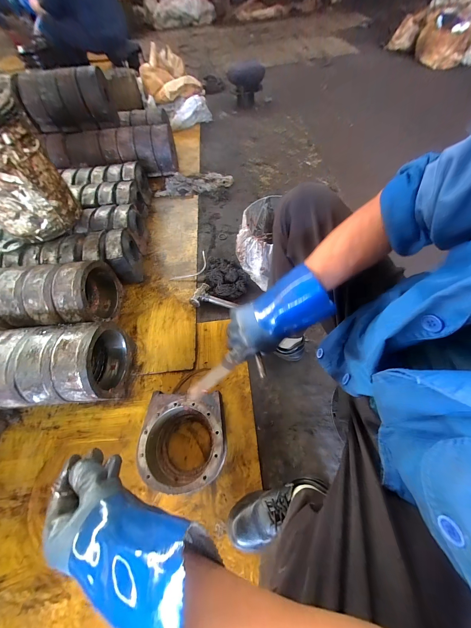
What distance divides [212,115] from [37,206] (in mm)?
1939

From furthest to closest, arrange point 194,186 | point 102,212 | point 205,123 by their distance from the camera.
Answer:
point 205,123, point 194,186, point 102,212

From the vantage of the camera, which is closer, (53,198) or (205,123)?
(53,198)

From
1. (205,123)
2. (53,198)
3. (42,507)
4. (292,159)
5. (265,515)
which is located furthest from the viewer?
(205,123)

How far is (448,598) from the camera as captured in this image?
229 millimetres

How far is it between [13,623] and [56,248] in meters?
1.006

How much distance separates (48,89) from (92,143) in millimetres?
234

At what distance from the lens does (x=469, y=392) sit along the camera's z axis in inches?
5.98

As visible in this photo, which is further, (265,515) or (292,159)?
(292,159)

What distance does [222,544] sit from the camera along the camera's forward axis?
0.558m

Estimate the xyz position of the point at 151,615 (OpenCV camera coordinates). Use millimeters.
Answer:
(-58, 210, 158)

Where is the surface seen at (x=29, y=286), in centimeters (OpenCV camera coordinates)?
(-61.8, -8.2, 67.9)

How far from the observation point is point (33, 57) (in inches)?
55.18

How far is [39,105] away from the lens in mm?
1047

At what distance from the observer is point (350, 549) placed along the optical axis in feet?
0.877

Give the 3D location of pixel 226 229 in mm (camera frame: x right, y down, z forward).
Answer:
(-48, -429, 1153)

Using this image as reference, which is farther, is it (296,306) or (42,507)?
(42,507)

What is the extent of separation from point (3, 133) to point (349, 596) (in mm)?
1118

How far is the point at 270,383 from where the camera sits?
75.2 centimetres

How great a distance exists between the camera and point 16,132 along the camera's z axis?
62.6cm

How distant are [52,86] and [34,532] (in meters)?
1.713

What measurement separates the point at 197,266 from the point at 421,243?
2.629 feet

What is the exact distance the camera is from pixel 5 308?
0.686 metres
